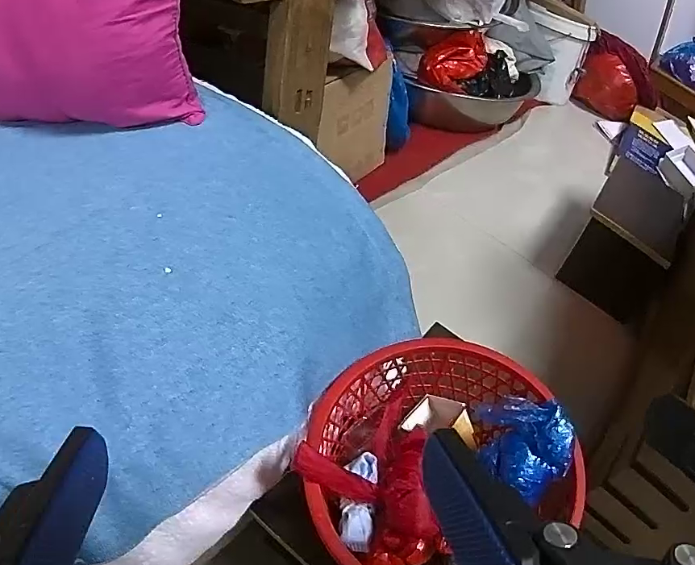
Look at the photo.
Distance (the blue plastic bag near (529, 442), the point at (222, 194)) = 35 centimetres
which nearer the point at (222, 194) or the blue towel near (5, 300) = the blue towel near (5, 300)
the red plastic bag near (396, 498) camera depth = 36 centimetres
camera-to-blue plastic bag near (529, 442) distance = 38 centimetres
